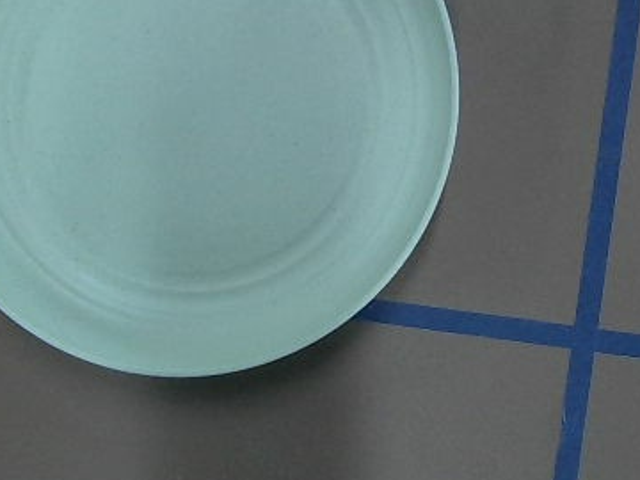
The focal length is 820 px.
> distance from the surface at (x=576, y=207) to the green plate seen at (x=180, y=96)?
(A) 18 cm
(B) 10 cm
A
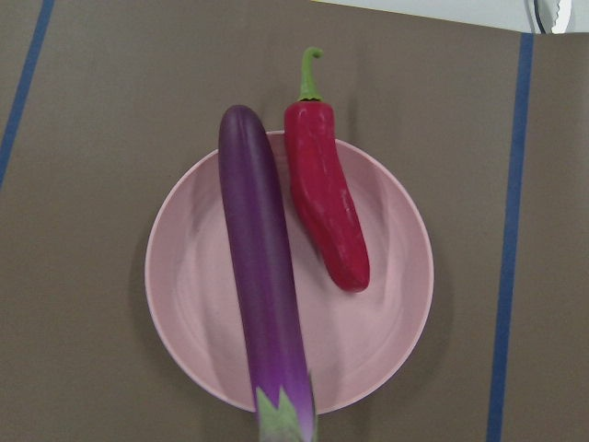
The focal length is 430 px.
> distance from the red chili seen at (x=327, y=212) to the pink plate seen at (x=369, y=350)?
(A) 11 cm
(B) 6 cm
A
